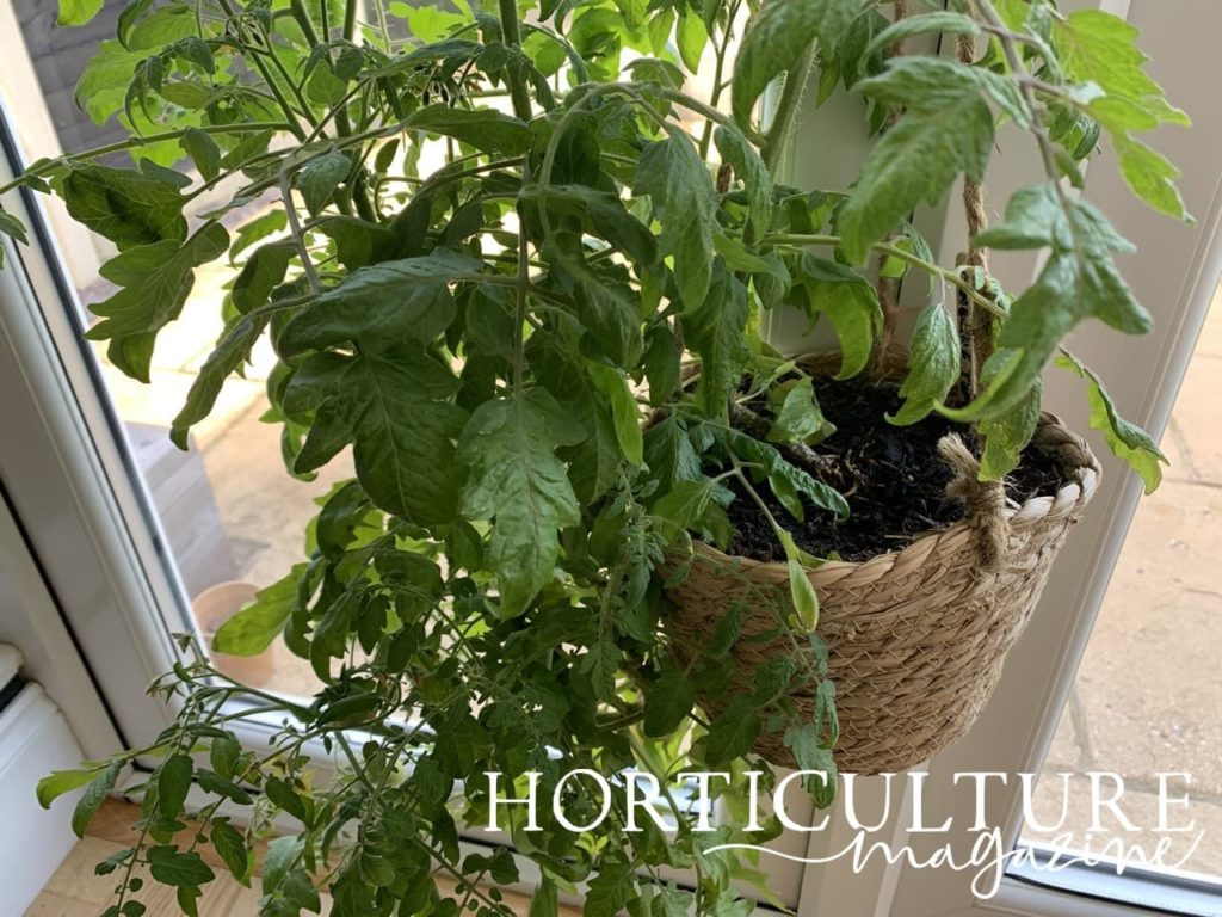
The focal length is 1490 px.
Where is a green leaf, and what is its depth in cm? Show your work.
Position in the image: (519, 490)
Edge pixels: (517, 397), (524, 609)
Size in the image = √((524 - 517)² + (609 - 397)²) = 212 px
Physical size ≈ 9.2 cm
Distance from the camera = focal length × physical size / size in the image = 1490 × 9.2 / 212 = 64.7 cm
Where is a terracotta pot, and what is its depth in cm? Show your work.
Position in the image: (217, 615)
Edge pixels: (210, 588), (257, 685)
Size in the image = √((257 - 210)² + (685 - 588)²) = 108 px
Physical size ≈ 11.8 cm
Distance from the camera = focal length × physical size / size in the image = 1490 × 11.8 / 108 = 162.8 cm
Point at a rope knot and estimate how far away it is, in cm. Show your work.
Position in the image: (977, 500)
Edge pixels: (950, 435), (1004, 566)
Size in the image = √((1004 - 950)² + (566 - 435)²) = 142 px
Physical size ≈ 7.9 cm
Distance from the camera = focal length × physical size / size in the image = 1490 × 7.9 / 142 = 82.9 cm
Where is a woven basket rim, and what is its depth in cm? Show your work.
Position in the image: (960, 528)
Edge pixels: (707, 558), (1099, 477)
Size in the image = √((1099 - 707)² + (558 - 477)²) = 400 px
Physical size ≈ 22.5 cm
Distance from the camera = focal length × physical size / size in the image = 1490 × 22.5 / 400 = 83.8 cm
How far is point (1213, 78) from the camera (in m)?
0.912
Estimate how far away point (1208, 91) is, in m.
0.917
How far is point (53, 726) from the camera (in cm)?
146.8
